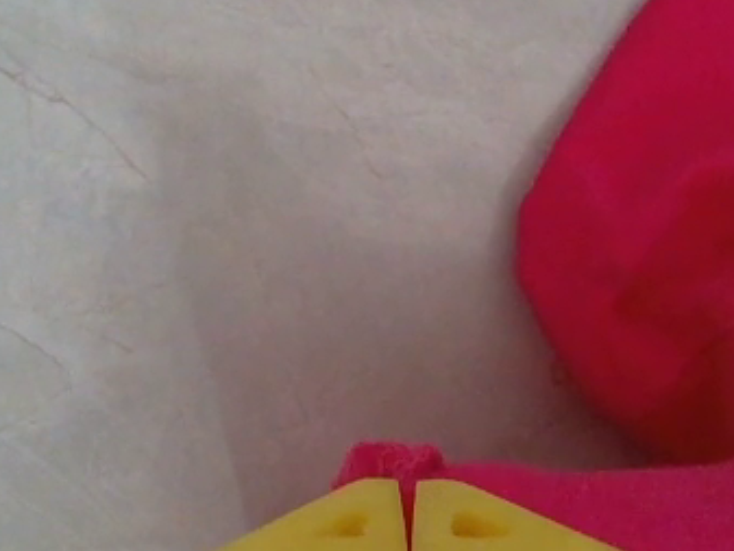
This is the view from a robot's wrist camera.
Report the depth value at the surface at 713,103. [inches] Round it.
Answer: 10 in
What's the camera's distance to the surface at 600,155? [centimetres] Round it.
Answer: 24 cm
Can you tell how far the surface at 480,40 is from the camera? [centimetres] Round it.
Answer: 23 cm
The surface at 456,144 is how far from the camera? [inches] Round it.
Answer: 9 in
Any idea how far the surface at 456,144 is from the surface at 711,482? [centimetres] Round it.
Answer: 11 cm
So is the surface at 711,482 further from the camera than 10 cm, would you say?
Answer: yes
